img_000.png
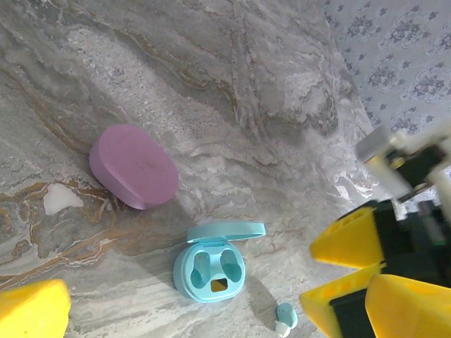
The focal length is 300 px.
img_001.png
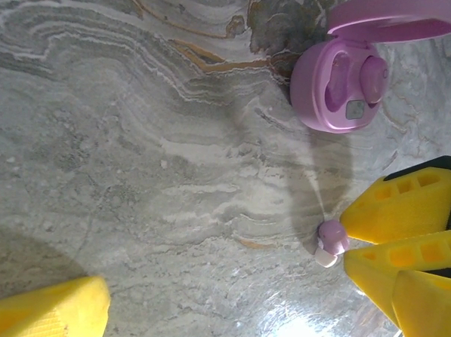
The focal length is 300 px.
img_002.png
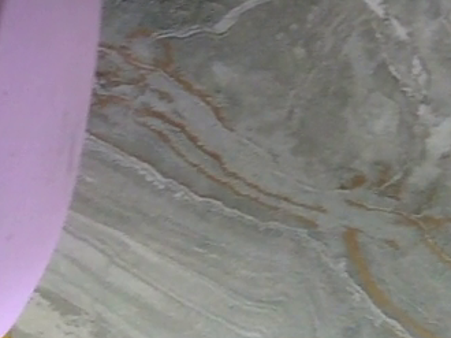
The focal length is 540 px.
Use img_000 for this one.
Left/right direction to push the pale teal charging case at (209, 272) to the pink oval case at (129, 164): left.
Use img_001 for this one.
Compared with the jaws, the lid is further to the right in the image.
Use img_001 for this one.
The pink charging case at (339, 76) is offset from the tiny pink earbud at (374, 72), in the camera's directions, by 19 mm to the left, 5 mm down and 8 mm back.
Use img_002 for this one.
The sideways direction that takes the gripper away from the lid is right.
